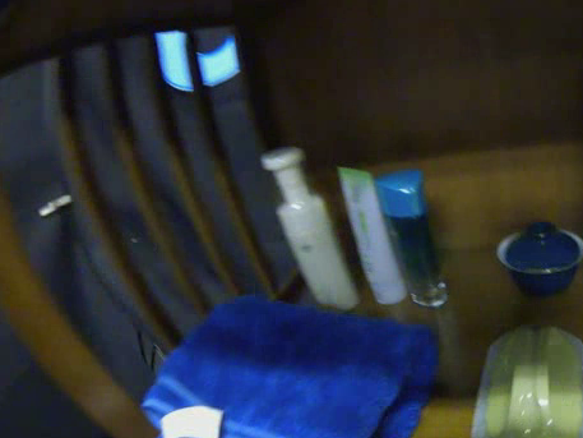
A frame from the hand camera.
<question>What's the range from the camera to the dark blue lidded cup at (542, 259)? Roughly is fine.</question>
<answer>Estimated at 28 centimetres.</answer>
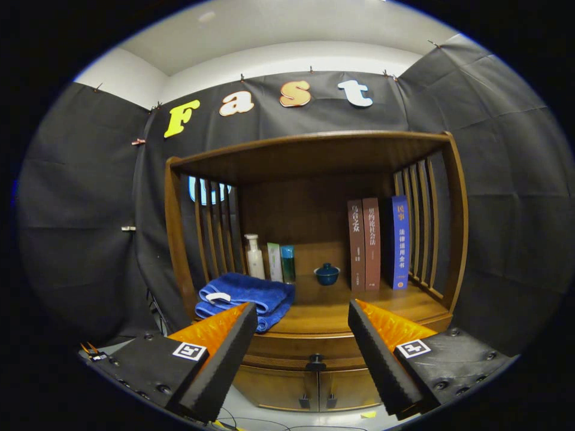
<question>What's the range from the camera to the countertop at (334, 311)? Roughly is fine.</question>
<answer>Estimated at 36 centimetres.</answer>
